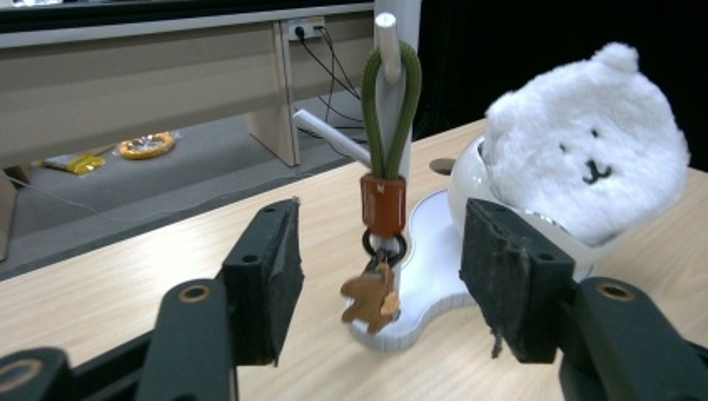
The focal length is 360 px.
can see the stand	true
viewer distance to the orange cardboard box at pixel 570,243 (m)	no orange cardboard box visible
